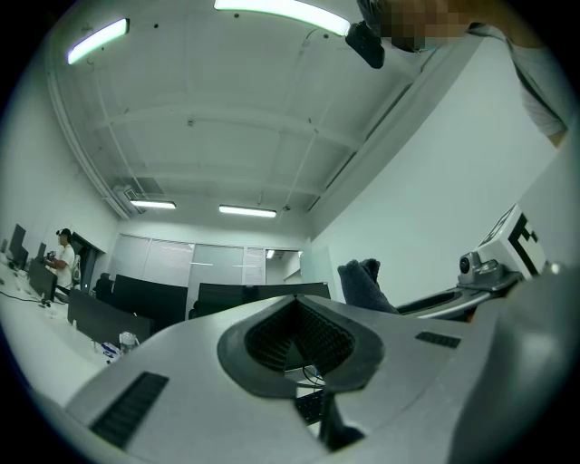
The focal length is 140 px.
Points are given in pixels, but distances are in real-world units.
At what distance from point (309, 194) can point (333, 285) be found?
2438mm

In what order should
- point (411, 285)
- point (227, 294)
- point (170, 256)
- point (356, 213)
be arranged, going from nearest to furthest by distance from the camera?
point (227, 294)
point (411, 285)
point (356, 213)
point (170, 256)

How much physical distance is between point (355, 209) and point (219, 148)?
8.845ft

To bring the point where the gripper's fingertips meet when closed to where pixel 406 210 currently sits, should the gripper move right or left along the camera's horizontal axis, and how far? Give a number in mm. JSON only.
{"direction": "right", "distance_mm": 1270}

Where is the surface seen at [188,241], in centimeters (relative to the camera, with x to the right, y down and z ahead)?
(-246.7, 29.5, 274.3)

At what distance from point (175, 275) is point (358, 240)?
143.82 inches

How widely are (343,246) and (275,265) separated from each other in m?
4.55

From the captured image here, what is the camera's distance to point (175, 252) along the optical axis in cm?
254.5

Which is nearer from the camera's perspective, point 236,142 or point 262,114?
point 262,114

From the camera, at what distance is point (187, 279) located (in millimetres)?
2387

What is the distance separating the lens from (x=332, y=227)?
273.7cm

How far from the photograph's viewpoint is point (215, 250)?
114.05 inches

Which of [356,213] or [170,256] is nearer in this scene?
[356,213]

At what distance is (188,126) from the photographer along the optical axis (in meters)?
1.64

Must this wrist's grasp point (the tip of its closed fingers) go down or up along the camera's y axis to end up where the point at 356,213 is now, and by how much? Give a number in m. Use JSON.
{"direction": "up", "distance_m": 0.305}

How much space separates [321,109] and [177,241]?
3.94 metres

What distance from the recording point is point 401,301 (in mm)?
1197

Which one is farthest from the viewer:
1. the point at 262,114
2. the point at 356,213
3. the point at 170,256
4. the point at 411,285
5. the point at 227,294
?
the point at 170,256

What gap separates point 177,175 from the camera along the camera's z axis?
2.31 meters

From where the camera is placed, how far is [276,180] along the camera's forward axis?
3.02 meters

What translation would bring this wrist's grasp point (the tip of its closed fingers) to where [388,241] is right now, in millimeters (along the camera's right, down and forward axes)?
(1167, 103, 1388)

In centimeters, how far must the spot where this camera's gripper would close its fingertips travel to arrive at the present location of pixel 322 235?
304.8

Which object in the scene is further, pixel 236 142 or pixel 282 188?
pixel 282 188

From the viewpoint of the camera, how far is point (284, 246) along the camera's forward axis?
3.50 meters

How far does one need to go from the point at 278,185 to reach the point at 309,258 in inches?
69.77

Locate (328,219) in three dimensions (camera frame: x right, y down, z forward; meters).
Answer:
(0.838, -0.220, 3.208)

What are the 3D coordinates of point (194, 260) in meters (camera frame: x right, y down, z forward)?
(-2.204, 0.706, 2.625)
